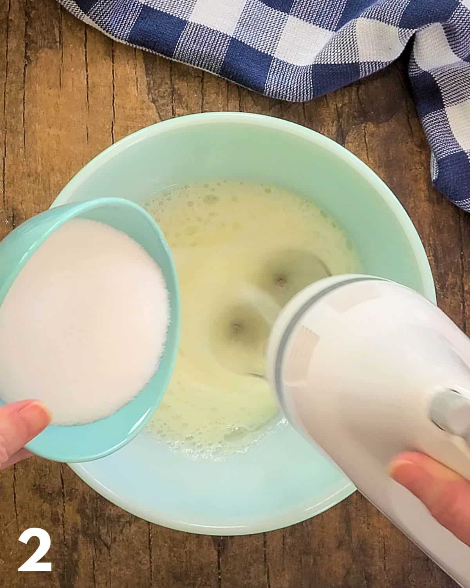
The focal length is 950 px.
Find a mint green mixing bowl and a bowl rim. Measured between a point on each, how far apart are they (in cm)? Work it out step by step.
Mint green mixing bowl: at (282, 451), depth: about 61.6 cm
Bowl rim: at (336, 153), depth: about 56.2 cm
Offset in the image plane: about 18.8 cm
Depth offset = 61.6 - 56.2 = 5.4 cm
Distance = sqrt(offset in the image plane^2 + depth offset^2) = sqrt(18.8^2 + 5.4^2) = 19.6 cm
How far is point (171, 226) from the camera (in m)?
0.65
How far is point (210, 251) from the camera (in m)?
0.65
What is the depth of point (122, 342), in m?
0.53
